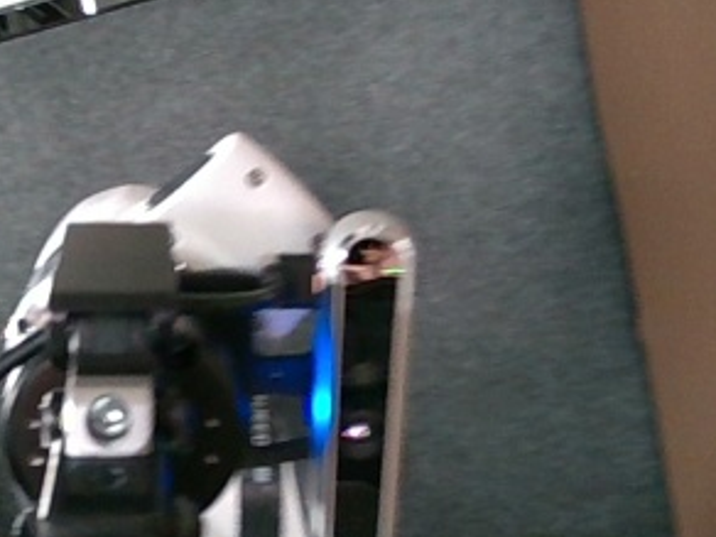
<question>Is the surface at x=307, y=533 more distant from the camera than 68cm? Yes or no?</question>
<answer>no</answer>
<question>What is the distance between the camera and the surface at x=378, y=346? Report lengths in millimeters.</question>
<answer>328mm</answer>
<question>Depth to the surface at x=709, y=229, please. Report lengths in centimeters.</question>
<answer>115.9cm</answer>
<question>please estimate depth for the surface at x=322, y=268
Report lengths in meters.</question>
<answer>0.323m</answer>
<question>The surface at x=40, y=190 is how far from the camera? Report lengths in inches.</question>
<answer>57.6in</answer>
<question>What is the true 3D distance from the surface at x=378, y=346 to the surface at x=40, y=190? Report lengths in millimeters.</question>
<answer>1254mm</answer>
